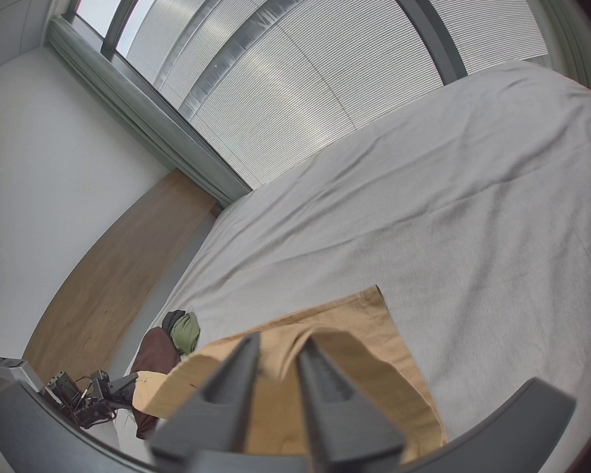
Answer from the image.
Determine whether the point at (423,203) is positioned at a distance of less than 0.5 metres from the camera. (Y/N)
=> Y
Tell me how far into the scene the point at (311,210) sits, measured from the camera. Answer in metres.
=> 0.526 metres
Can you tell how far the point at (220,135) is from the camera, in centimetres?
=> 105.0 centimetres
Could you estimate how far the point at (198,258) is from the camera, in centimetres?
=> 91.4 centimetres
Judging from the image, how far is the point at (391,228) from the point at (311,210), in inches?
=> 10.0 inches
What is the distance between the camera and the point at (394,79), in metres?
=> 0.684 metres
